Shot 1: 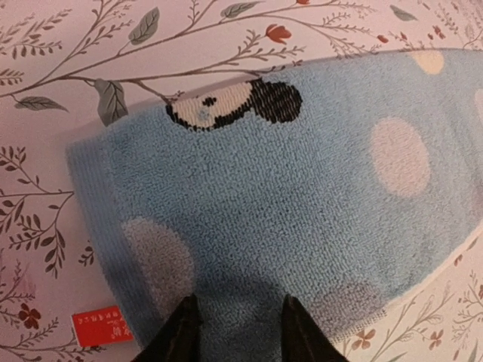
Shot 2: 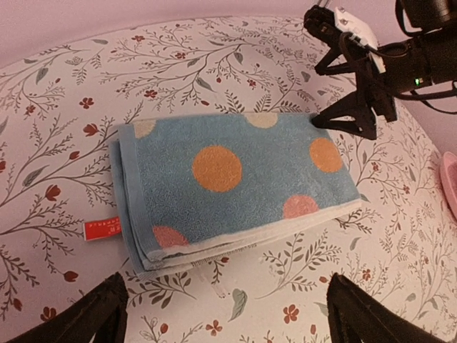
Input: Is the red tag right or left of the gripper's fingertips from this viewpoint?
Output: left
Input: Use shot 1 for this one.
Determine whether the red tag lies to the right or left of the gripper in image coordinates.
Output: left
